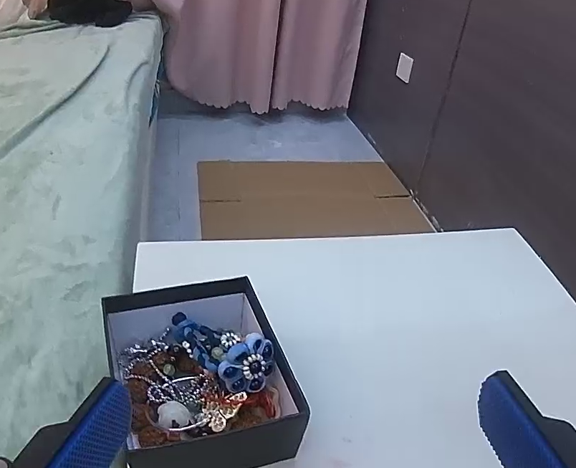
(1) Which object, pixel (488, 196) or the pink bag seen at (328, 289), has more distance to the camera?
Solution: This image doesn't seem to have a pink bag in it.
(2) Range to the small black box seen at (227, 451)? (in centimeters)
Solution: 22.2 centimetres.
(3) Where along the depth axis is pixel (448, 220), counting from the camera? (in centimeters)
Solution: 122.8 centimetres.
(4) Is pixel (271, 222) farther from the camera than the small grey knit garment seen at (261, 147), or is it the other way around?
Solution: I can't tell, because I don't see any small grey knit garment.
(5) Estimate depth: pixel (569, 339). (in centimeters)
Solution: 36.3 centimetres.
